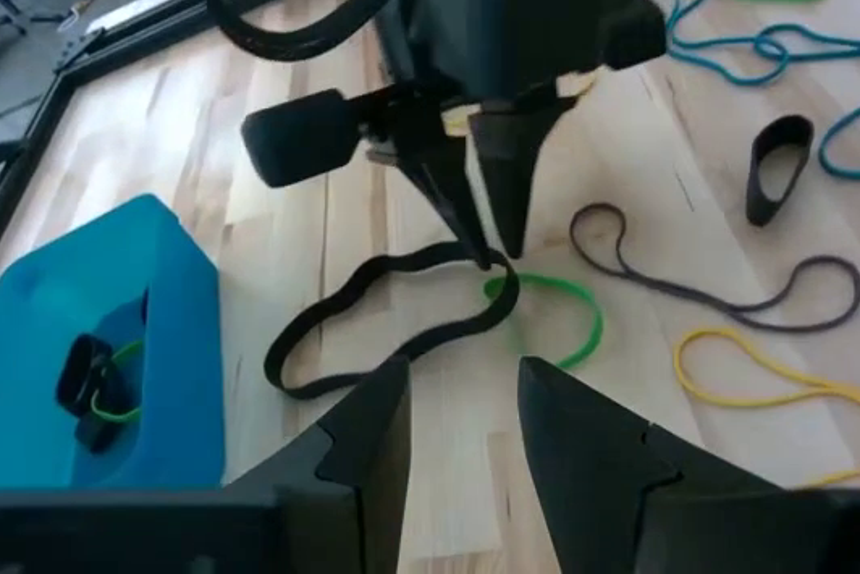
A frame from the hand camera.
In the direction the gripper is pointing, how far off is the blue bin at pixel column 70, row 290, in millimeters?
About 243 mm.
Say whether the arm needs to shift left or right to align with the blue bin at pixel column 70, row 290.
Left.
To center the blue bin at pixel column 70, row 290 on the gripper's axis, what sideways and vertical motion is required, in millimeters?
Left 254 mm; down 70 mm.
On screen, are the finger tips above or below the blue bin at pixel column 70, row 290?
Below.
